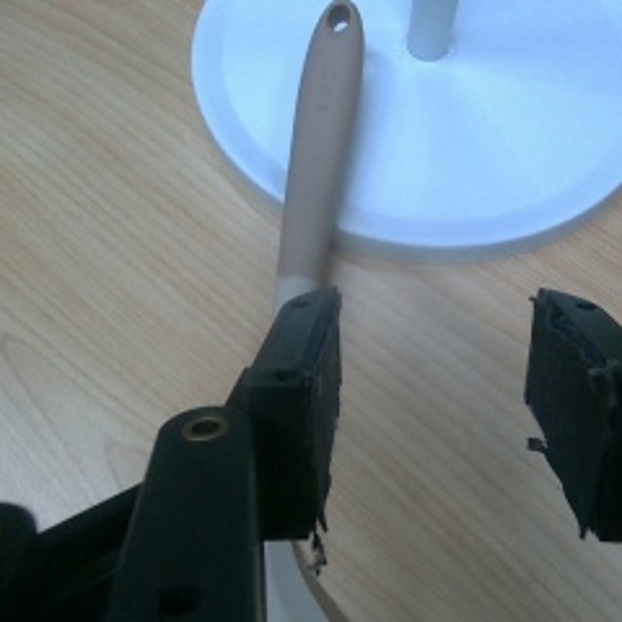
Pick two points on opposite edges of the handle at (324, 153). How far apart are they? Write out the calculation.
True size: about 2.3 cm
Endpoints: (290, 149), (351, 157)
Size in pixels = sqrt((351 - 290)^2 + (157 - 149)^2) = 62 px
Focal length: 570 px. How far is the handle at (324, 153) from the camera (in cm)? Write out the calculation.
Distance = focal length * true size / size in pixels = 570 * 2.3 / 62 = 21.1 cm
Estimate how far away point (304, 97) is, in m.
0.208
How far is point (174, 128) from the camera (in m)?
0.244
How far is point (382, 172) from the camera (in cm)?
22.7
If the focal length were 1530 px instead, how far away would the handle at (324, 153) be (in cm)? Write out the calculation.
Distance = focal length * true size / size in pixels = 1530 * 2.3 / 62 = 56.8 cm
